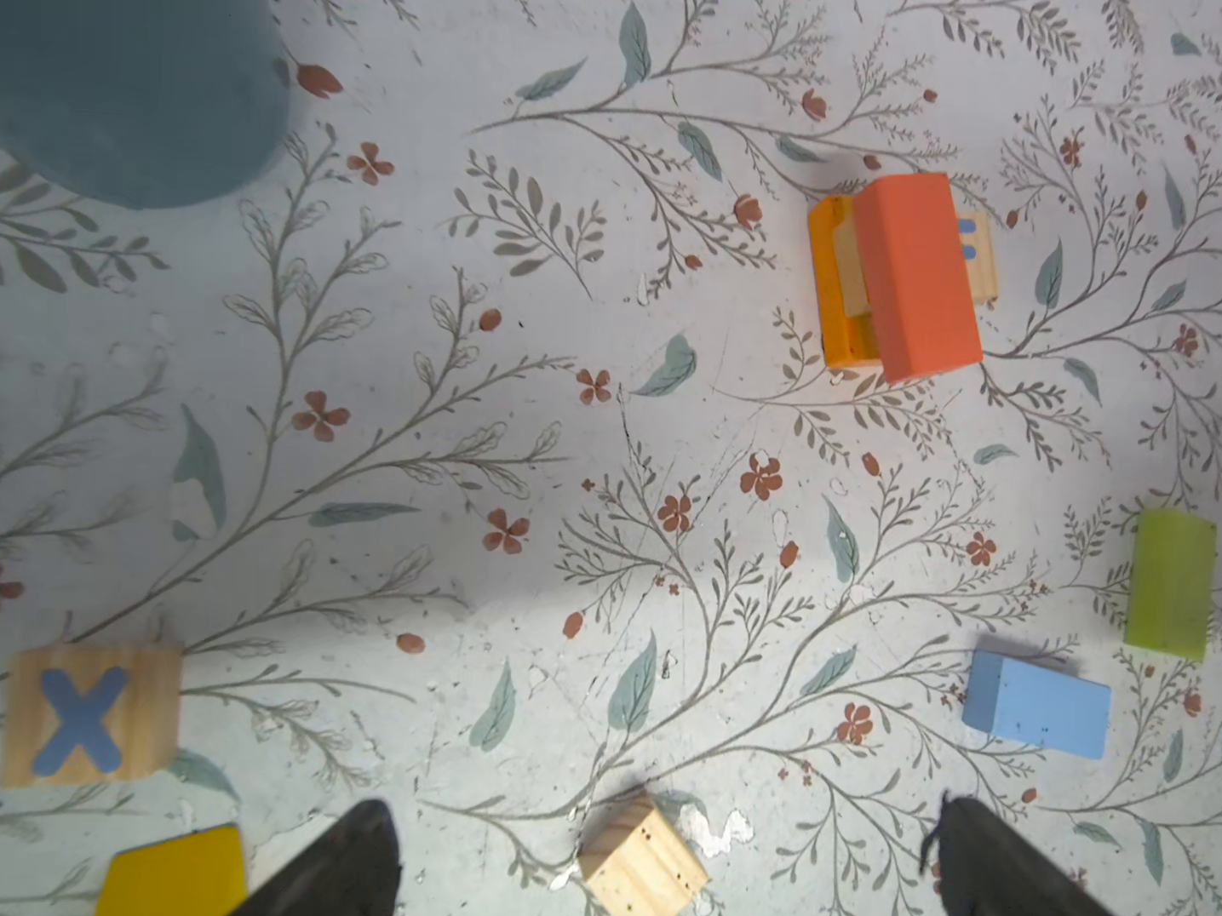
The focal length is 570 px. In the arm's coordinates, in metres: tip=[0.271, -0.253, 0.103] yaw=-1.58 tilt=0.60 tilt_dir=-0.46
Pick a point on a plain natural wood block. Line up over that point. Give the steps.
Plain natural wood block: at (639, 867)
Where the gripper would land: (580, 690)
Error right in the picture: about 0.017 m
Error up in the picture: about -0.049 m
Picture right, in the arm's axes = (cos(yaw), sin(yaw)) = (cos(-1.58), sin(-1.58)) = (-0.009, -1.000)
Picture up, in the arm's axes = (-sin(yaw), cos(yaw)) = (1.000, -0.009)
Move = error right * picture right + error up * picture up = 0.017 * (-0.009, -1.000) + (-0.049) * (1.000, -0.009) = (-0.049, -0.017) m
Goal = tip + move = (0.271, -0.253) + (-0.049, -0.017) = (0.222, -0.270) m
Length of the move = sqrt((-0.049)^2 + (-0.017)^2) = 0.052 m
Lined up before moving (within 0.02 m)? 0.052 >= 0.02, so no
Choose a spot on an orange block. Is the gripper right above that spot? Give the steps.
Orange block: at (906, 221)
Where the gripper would land: (580, 690)
Error right in the picture: about 0.098 m
Error up in the picture: about 0.142 m
Picture right, in the arm's axes = (cos(yaw), sin(yaw)) = (cos(-1.58), sin(-1.58)) = (-0.009, -1.000)
Picture up, in the arm's axes = (-sin(yaw), cos(yaw)) = (1.000, -0.009)
Move = error right * picture right + error up * picture up = 0.098 * (-0.009, -1.000) + 0.142 * (1.000, -0.009) = (0.141, -0.099) m
Goal = tip + move = (0.271, -0.253) + (0.141, -0.099) = (0.412, -0.352) m
Length of the move = sqrt(0.141^2 + (-0.099)^2) = 0.172 m
Lined up (within 0.02 m)? 0.172 >= 0.02, so no
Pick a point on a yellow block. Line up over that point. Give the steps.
Yellow block: at (850, 331)
Where the gripper would land: (580, 690)
Error right in the picture: about 0.097 m
Error up in the picture: about 0.119 m
Picture right, in the arm's axes = (cos(yaw), sin(yaw)) = (cos(-1.58), sin(-1.58)) = (-0.009, -1.000)
Picture up, in the arm's axes = (-sin(yaw), cos(yaw)) = (1.000, -0.009)
Move = error right * picture right + error up * picture up = 0.097 * (-0.009, -1.000) + 0.119 * (1.000, -0.009) = (0.118, -0.098) m
Goal = tip + move = (0.271, -0.253) + (0.118, -0.098) = (0.389, -0.351) m
Length of the move = sqrt(0.118^2 + (-0.098)^2) = 0.153 m
Lined up before moving (within 0.02 m)? 0.153 >= 0.02, so no
